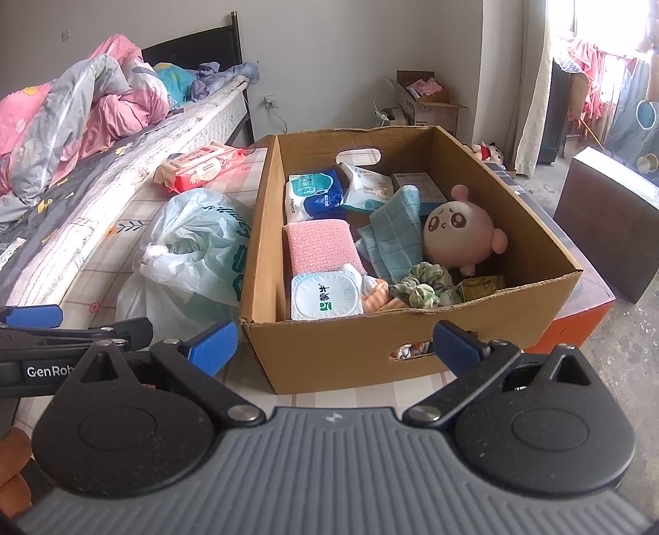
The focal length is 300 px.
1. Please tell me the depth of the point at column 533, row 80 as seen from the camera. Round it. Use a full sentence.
Along the camera's viewing axis, the point at column 533, row 80 is 116 centimetres out.
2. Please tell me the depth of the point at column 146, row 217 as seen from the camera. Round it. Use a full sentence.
Along the camera's viewing axis, the point at column 146, row 217 is 53 centimetres out.
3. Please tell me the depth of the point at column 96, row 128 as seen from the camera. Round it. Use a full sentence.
Along the camera's viewing axis, the point at column 96, row 128 is 89 centimetres out.
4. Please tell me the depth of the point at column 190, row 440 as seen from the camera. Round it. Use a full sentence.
Along the camera's viewing axis, the point at column 190, row 440 is 5 centimetres out.
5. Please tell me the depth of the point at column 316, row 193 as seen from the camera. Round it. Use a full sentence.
Along the camera's viewing axis, the point at column 316, row 193 is 46 centimetres out.
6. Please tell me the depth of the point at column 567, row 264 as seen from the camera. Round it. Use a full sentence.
Along the camera's viewing axis, the point at column 567, row 264 is 23 centimetres out.
